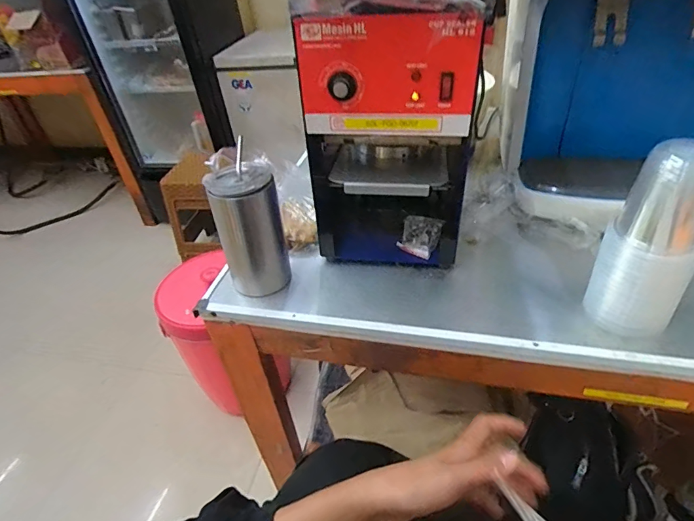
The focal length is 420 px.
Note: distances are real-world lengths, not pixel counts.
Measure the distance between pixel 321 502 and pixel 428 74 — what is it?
431 millimetres

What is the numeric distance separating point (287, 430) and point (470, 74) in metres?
0.628

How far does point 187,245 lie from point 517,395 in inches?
76.17

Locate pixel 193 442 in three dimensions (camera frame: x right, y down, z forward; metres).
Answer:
(-0.533, 0.631, 1.467)

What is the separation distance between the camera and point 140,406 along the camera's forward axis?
1.404 meters

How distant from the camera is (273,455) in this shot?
82.8 cm

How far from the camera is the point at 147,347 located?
52.88 inches

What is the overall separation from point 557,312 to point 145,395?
131.5 centimetres

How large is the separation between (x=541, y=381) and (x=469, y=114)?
337 millimetres

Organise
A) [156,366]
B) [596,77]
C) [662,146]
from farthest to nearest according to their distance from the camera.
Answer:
[156,366] > [596,77] > [662,146]

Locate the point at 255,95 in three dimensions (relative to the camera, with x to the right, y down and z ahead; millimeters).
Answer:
(-437, -785, 2007)

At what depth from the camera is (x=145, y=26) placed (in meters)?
1.919

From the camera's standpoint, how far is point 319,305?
0.591 meters

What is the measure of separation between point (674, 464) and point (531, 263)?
0.713 metres

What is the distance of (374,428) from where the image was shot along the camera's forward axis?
2.526ft

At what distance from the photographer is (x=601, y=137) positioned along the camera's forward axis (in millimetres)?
652

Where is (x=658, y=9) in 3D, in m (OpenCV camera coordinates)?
(0.382, -0.308, 0.519)

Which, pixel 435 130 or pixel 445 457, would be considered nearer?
pixel 445 457

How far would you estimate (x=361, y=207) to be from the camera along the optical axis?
0.680 metres

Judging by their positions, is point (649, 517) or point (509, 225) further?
point (649, 517)

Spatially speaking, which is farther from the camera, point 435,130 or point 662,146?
point 435,130

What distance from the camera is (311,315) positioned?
57.4 centimetres

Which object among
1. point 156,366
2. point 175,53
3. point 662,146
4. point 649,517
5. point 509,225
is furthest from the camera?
point 175,53
